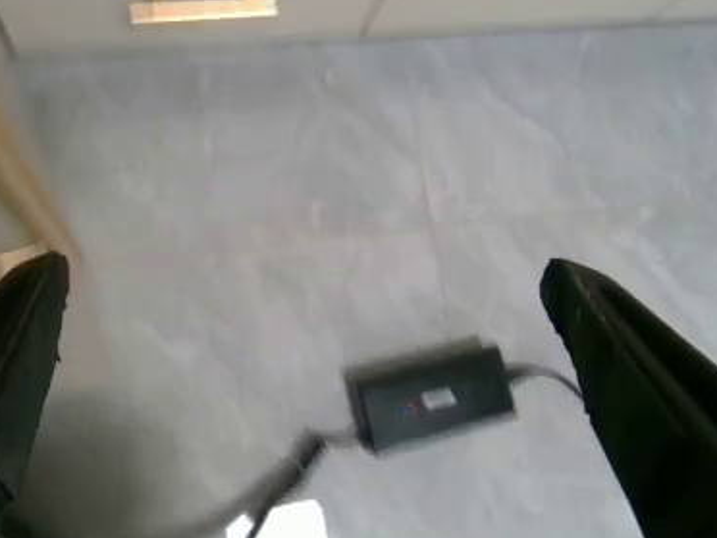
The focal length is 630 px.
The distance from the camera to point (157, 211) is 77.5 centimetres.
Measured point to point, point (613, 161) and point (249, 137) are 57.4 centimetres apart.
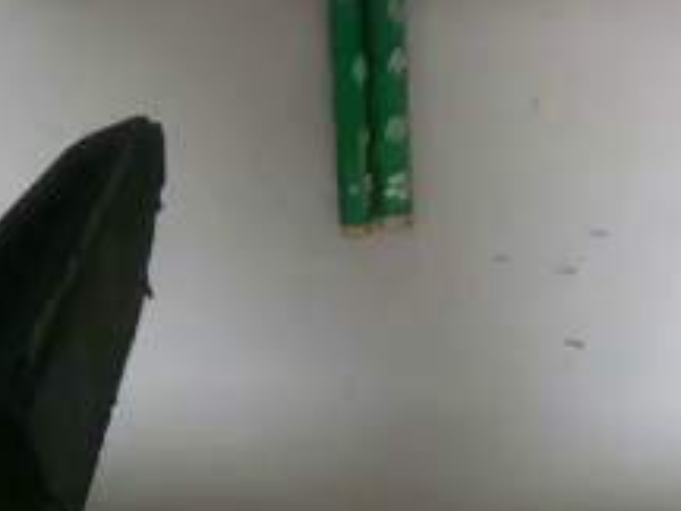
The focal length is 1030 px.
The distance from the camera to point (559, 244) is 22.4 centimetres.
Measured point to point, point (641, 408) and point (234, 225) are 10.2 centimetres apart.
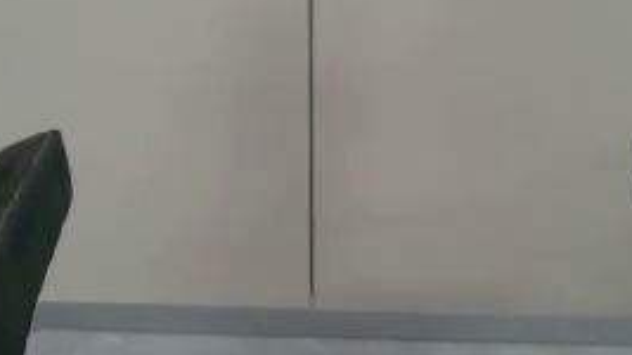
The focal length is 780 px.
The distance from the camera to point (585, 349) is 91.2 centimetres.
Measured point to point, point (358, 46) and point (585, 349) are 50.9 centimetres apart.
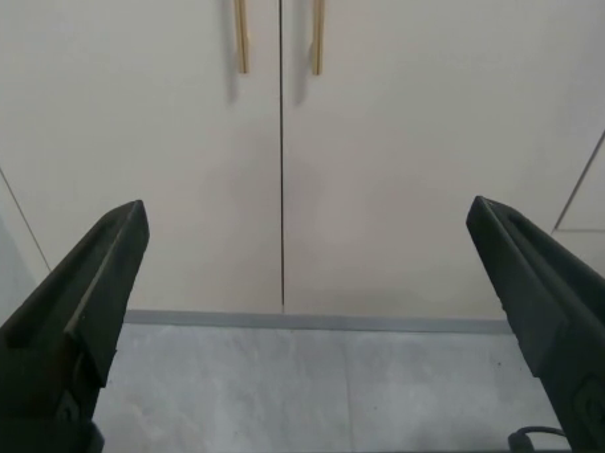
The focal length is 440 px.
The distance from the camera to point (189, 221) is 64.9 centimetres.
Measured point to point, point (358, 146) and the cupboard doors seen at (280, 150) are 10.3 centimetres apart.
